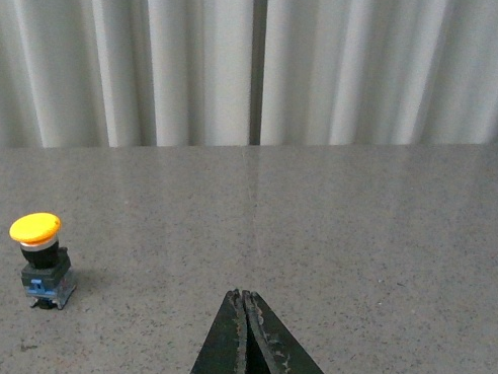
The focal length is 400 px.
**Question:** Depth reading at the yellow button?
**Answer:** 0.310 m

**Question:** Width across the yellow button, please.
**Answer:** 0.037 m

